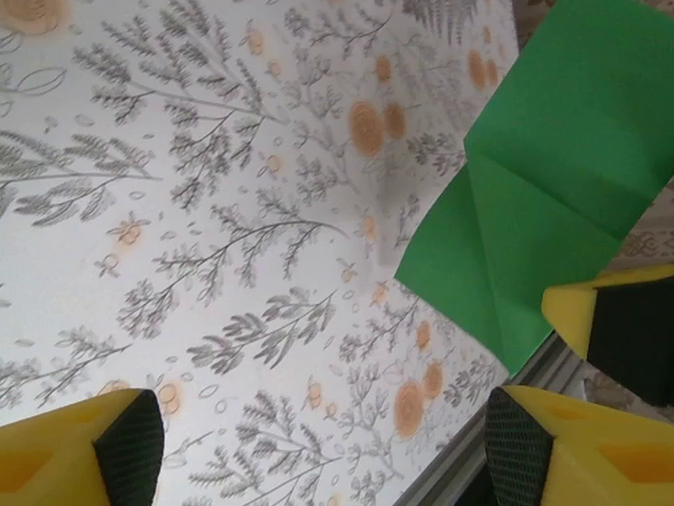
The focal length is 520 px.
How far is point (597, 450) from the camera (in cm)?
6.8
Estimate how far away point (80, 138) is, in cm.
20.8
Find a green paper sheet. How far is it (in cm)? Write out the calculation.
Position in the image: (617, 89)
Edge pixels: (445, 314), (668, 19)
Size in the image = sqrt((668 - 445)^2 + (314 - 19)^2) = 370 px
Physical size: about 18.1 cm
Distance = focal length * physical size / size in the image = 520 * 18.1 / 370 = 25.4 cm
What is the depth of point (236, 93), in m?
0.273
